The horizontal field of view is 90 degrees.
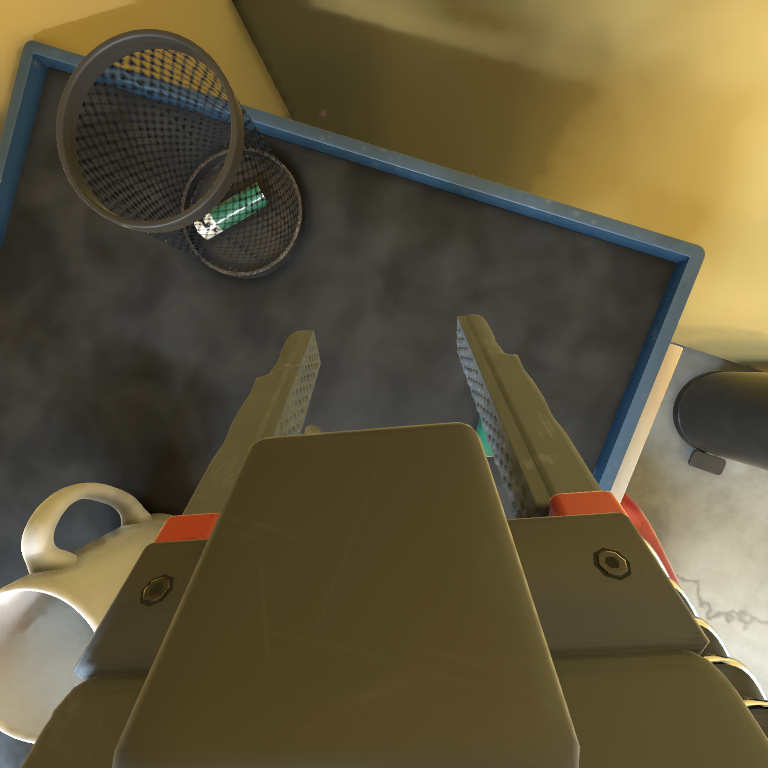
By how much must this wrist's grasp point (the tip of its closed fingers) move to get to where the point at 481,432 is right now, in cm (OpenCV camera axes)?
(6.0, 5.0, 7.3)

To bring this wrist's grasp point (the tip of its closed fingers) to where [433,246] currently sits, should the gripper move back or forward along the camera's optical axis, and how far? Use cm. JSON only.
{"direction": "forward", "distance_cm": 8.2}

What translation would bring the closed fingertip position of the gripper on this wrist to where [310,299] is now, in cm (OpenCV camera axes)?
(-5.1, -3.8, 9.1)

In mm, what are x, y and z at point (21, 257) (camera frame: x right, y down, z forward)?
(-261, -91, 275)

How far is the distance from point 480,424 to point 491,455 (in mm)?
20

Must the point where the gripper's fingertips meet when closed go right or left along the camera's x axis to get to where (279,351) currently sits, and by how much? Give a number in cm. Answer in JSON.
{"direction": "left", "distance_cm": 7.3}

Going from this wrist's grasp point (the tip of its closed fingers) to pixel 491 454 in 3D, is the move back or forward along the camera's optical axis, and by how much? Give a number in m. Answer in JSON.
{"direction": "forward", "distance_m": 0.073}

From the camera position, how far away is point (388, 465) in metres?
0.045

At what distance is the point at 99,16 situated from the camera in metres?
0.300

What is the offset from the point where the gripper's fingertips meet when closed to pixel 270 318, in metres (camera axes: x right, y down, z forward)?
(-0.079, -0.026, 0.094)

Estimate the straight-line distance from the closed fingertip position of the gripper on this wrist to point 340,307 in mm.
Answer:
99

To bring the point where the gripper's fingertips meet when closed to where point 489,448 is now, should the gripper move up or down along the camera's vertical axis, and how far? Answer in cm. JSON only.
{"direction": "down", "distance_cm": 5.9}

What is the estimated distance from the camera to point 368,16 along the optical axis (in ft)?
1.251

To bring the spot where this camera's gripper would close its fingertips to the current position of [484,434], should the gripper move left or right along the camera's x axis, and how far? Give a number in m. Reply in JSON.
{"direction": "right", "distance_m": 0.062}

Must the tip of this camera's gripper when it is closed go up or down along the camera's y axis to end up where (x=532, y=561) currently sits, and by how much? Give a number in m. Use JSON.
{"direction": "down", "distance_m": 0.045}

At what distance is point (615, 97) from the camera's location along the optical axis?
0.376 meters

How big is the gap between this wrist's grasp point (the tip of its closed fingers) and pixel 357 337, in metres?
0.092

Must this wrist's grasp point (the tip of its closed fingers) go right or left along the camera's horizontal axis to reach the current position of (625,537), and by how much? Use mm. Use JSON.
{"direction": "right", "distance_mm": 35}
